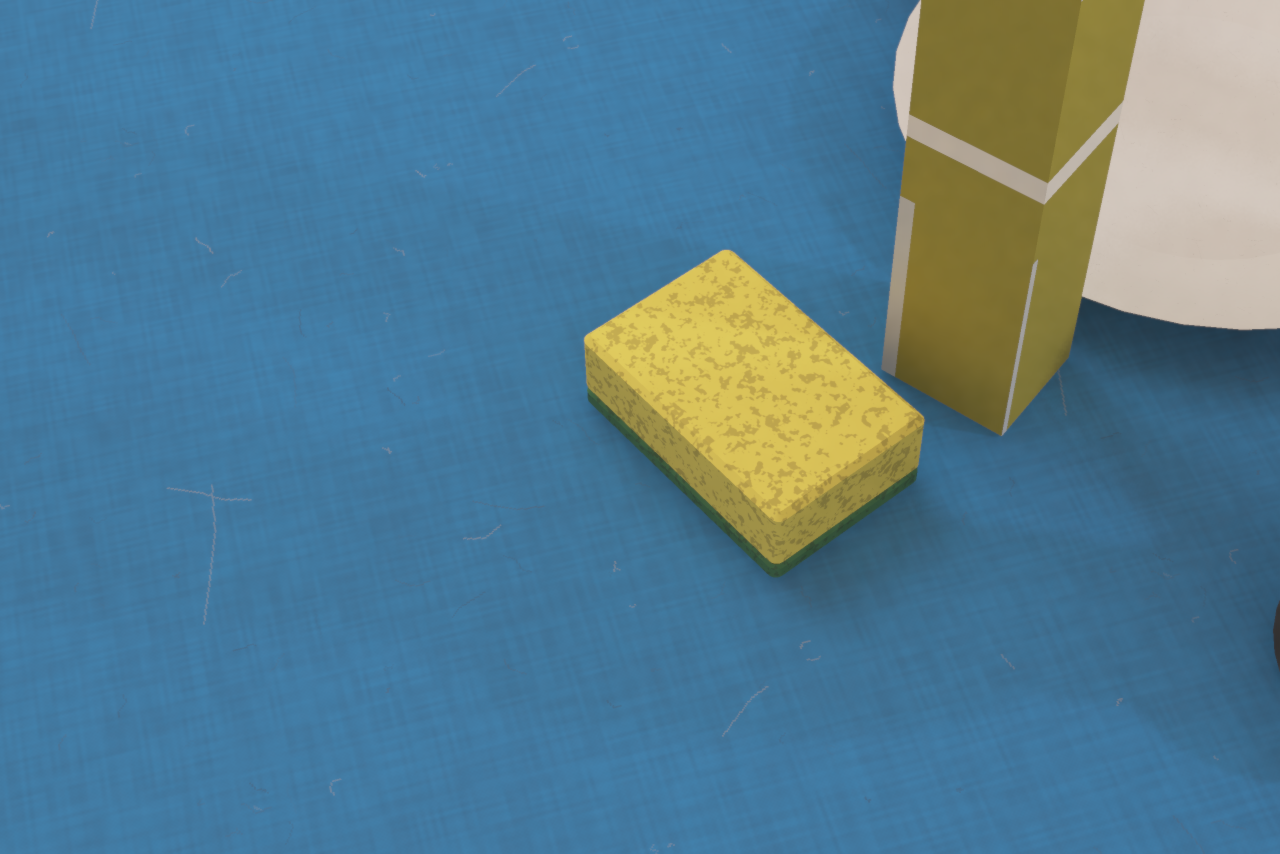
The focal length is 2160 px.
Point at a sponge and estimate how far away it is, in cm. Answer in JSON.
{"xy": [753, 411], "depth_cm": 61.9}
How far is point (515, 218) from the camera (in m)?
0.71
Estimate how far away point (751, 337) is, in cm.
63.6
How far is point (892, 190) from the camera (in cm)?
71.4
